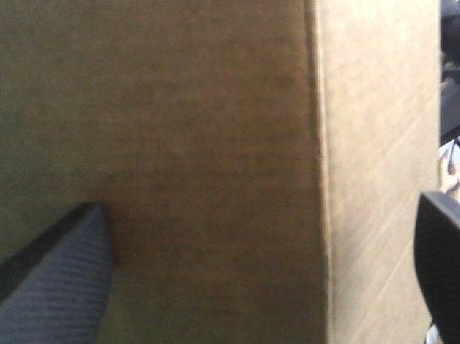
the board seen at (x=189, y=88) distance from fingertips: 42 millimeters.
